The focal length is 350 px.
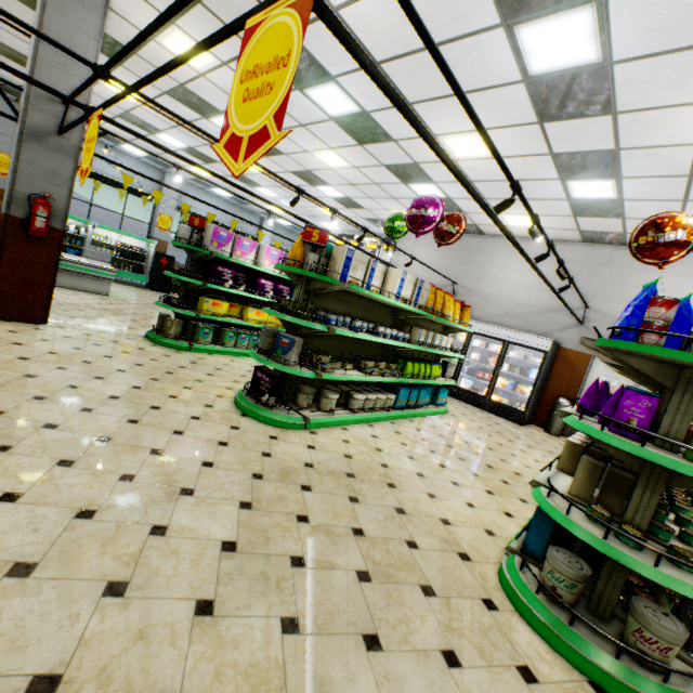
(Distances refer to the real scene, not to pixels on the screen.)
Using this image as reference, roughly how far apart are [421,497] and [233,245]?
5854mm

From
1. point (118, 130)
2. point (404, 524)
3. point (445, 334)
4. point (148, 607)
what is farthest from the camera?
point (118, 130)

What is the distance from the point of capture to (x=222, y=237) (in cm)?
662

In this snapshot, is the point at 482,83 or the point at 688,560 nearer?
the point at 688,560

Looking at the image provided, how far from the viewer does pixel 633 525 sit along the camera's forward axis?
2.21 m

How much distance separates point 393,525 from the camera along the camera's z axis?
291cm

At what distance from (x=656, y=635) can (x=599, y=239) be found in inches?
361

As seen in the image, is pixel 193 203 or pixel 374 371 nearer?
pixel 374 371

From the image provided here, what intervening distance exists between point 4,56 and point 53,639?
12.4m

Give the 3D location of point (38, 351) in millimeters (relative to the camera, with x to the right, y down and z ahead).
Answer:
(-3959, 63, 4453)

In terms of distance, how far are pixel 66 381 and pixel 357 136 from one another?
6.55m

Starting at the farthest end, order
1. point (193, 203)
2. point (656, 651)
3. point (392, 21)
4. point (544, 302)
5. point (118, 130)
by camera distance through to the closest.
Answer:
point (193, 203)
point (118, 130)
point (544, 302)
point (392, 21)
point (656, 651)

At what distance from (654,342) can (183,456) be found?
361 cm

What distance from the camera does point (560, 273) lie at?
576cm

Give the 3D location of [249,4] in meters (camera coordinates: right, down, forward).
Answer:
(-1.25, -4.39, 4.45)

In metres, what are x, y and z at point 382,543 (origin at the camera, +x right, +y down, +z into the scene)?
(0.28, 1.50, 2.64)

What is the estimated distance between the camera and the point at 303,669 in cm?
159

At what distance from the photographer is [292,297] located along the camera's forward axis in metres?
8.20

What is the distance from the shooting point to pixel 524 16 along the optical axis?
3.57 meters

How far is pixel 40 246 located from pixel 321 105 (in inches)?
204

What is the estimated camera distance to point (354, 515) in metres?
2.89

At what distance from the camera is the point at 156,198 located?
6.68 metres

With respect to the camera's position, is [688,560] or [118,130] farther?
[118,130]
